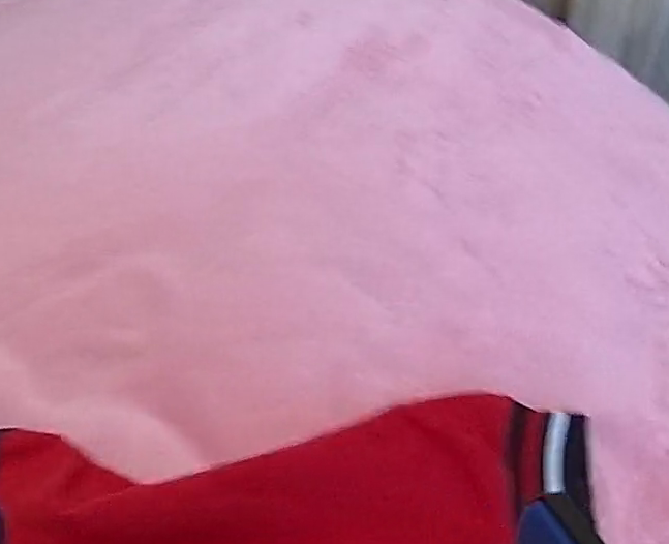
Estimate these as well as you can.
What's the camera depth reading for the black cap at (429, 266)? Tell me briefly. I can't answer that: there isn't a black cap in the photo.
